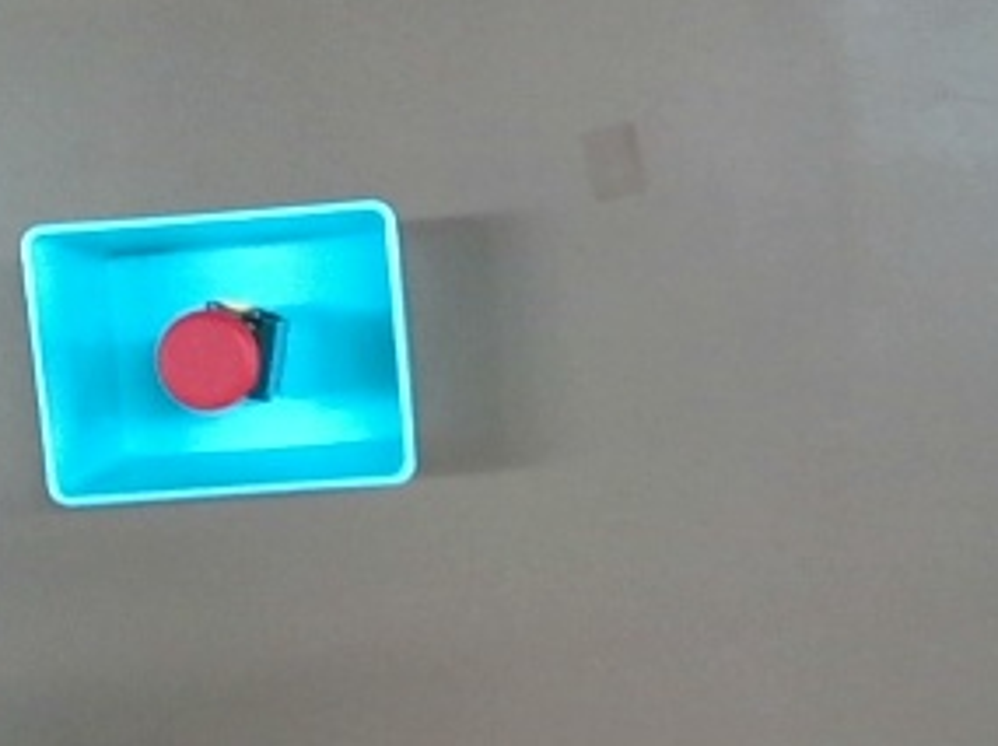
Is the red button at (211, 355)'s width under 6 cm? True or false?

true

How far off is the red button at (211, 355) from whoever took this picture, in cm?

46

